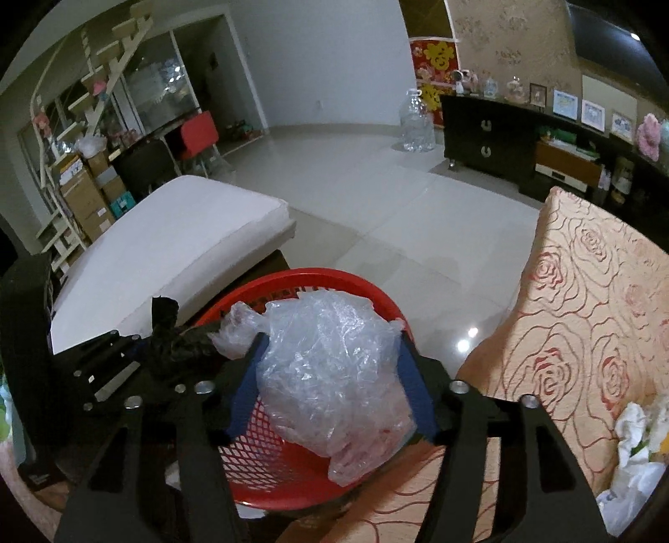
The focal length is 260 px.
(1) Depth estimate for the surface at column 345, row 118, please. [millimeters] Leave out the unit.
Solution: 2124
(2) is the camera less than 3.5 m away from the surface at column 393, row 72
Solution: yes
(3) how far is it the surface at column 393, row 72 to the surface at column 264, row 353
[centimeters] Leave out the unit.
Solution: 207.5
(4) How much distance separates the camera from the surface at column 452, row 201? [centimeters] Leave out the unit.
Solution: 105.0
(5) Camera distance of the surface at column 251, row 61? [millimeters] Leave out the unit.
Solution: 2325
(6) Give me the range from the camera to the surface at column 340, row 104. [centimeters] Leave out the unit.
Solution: 202.8
